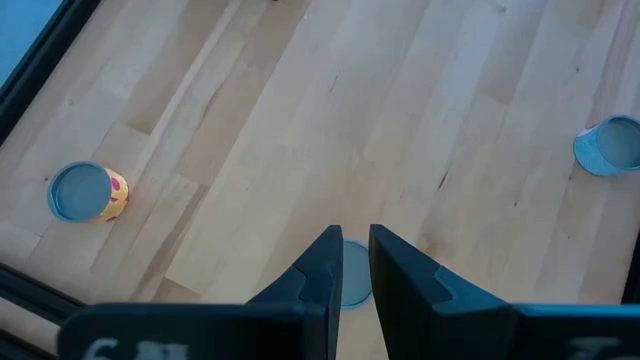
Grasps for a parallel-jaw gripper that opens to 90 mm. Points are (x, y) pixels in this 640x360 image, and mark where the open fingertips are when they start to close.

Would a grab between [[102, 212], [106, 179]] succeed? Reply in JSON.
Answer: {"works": false, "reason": "too_narrow"}

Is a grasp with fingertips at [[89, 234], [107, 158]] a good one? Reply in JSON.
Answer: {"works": true}

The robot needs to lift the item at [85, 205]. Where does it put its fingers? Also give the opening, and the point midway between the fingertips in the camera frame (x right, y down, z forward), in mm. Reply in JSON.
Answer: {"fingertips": [[84, 233], [110, 158]], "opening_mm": 86, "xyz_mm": [-249, 13, 355]}

